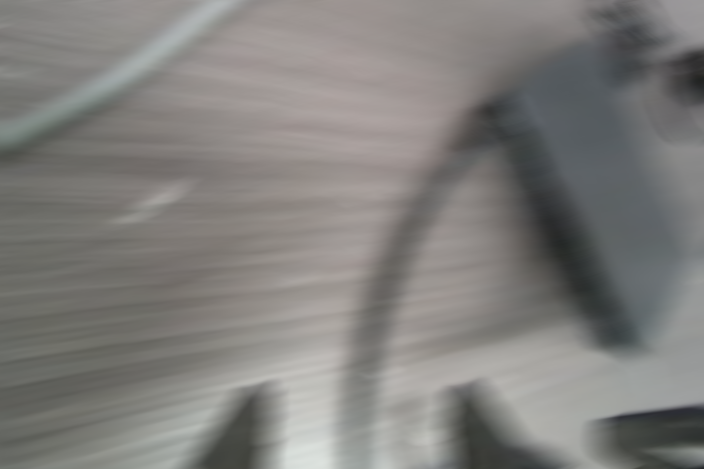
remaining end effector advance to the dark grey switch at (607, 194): 5.3 in
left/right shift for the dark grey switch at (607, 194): right by 5.9 in
